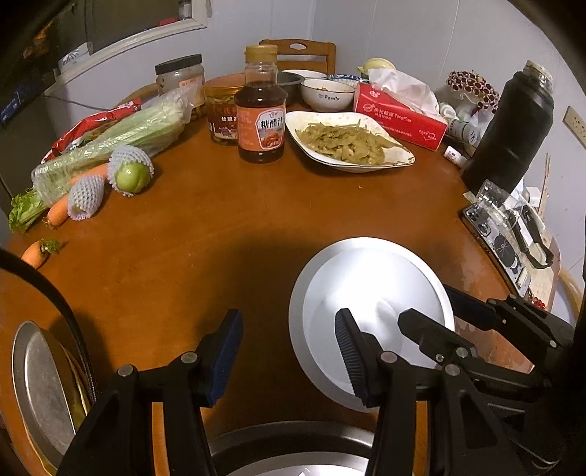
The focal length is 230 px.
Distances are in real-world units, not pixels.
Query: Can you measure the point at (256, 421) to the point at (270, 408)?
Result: 0.6 inches.
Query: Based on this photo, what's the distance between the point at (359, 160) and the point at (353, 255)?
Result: 7.0 inches.
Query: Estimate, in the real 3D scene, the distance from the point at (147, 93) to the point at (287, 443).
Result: 52.2 inches.
